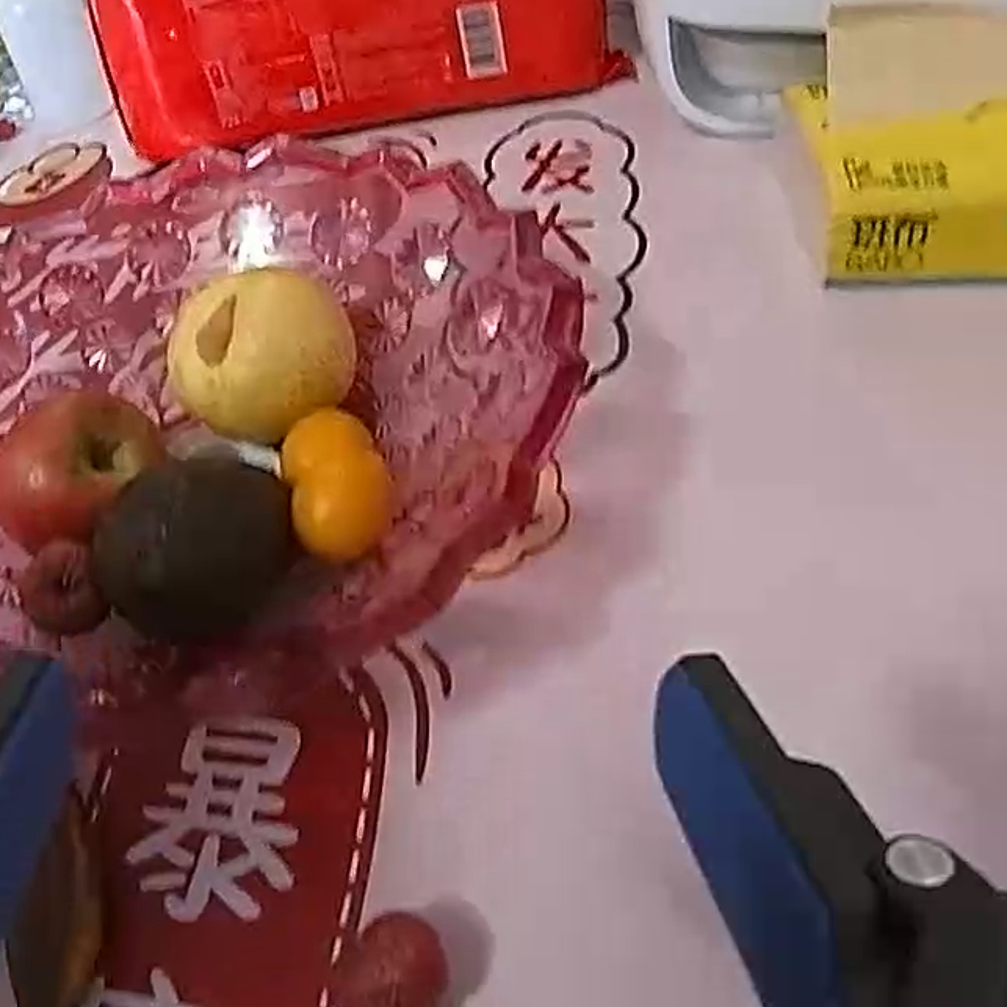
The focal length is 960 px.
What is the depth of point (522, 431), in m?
0.27
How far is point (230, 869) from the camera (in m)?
0.26
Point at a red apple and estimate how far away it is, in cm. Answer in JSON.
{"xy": [69, 465], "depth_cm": 30.8}
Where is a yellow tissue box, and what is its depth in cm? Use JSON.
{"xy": [959, 180], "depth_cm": 32.6}
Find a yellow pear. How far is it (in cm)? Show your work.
Position in the image: (262, 353)
Endpoints: (178, 403), (338, 300)
Span in pixels = √((338 - 178)² + (403 - 300)²) = 190 px
Real span ≈ 6.9 cm
Depth = focal length × real span / span in pixels = 960 × 6.9 / 190 = 34.9 cm
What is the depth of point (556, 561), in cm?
31.2
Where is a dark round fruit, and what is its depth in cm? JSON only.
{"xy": [191, 533], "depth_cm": 27.2}
